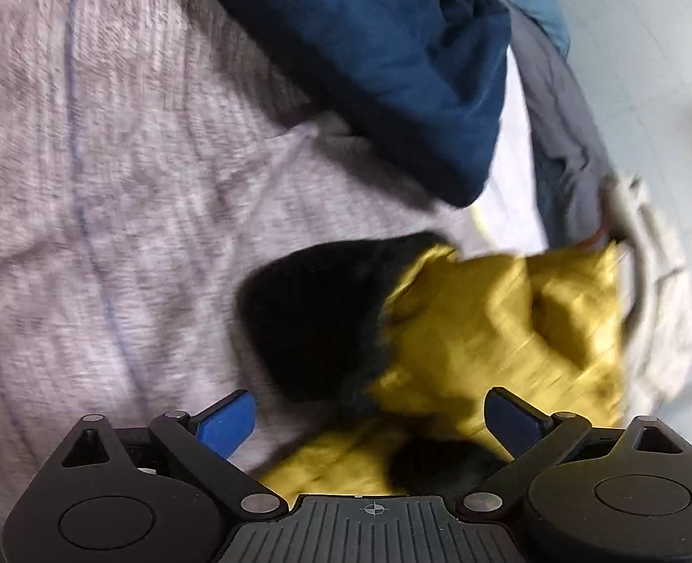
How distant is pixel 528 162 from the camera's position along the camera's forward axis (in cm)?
56.0

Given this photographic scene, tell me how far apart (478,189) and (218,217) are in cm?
22.8

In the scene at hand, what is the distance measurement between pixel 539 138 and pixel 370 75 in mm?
822

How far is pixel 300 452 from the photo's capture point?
0.212m

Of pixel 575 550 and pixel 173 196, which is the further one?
pixel 173 196

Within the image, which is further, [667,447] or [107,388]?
[107,388]

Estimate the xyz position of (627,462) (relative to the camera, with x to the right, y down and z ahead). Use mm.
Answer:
(59, 38, 56)

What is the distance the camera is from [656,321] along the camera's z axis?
0.654m

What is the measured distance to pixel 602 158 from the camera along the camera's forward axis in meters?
1.072

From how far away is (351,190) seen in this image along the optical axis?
0.980 feet

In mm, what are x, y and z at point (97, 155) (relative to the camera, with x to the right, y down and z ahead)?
(-130, -66, 157)

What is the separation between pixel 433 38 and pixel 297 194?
0.645ft

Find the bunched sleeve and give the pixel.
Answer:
(499, 332)

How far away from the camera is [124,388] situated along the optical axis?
0.510ft

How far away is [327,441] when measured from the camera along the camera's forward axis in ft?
0.716

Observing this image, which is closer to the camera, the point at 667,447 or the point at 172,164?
the point at 667,447

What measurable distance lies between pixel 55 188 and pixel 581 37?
6.896 ft

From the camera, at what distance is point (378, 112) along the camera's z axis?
0.260m
